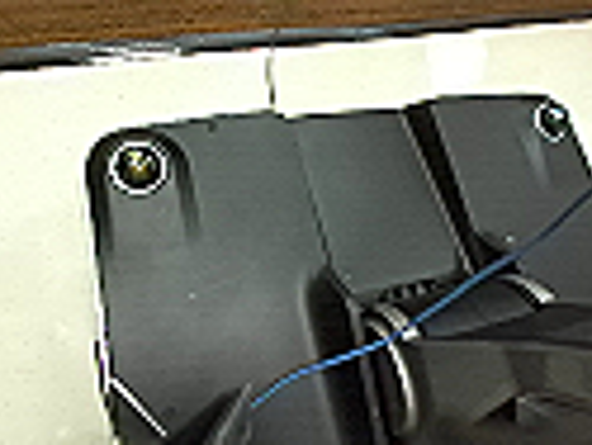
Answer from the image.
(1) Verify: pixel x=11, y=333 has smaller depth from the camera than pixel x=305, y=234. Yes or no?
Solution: No
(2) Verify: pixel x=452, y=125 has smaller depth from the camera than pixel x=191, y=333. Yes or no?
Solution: No
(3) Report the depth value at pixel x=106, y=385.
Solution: Approximately 39.4 centimeters
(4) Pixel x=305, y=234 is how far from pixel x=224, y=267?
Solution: Approximately 9.2 centimeters
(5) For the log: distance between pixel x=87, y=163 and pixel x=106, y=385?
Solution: Approximately 21.7 centimeters
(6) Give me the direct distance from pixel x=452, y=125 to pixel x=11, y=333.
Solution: Approximately 64.1 centimeters
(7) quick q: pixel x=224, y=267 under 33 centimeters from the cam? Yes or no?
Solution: No
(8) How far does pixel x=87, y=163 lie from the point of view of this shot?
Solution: Approximately 44.0 centimeters
